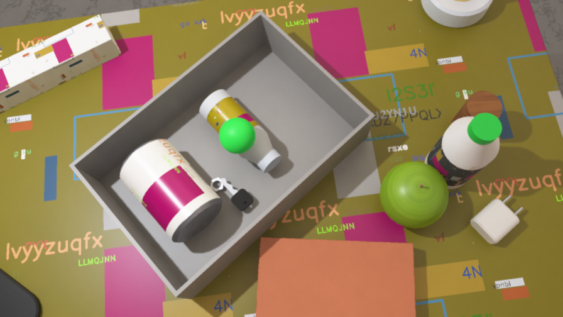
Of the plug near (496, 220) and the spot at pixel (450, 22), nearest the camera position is the plug near (496, 220).
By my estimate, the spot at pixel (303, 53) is 591 millimetres from the camera.
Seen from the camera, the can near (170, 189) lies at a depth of 542 millimetres.
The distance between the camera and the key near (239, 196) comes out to 600 millimetres.
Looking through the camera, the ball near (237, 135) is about 548 millimetres away.
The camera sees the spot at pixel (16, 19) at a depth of 1493 millimetres.
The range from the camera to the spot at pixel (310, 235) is 597 millimetres.
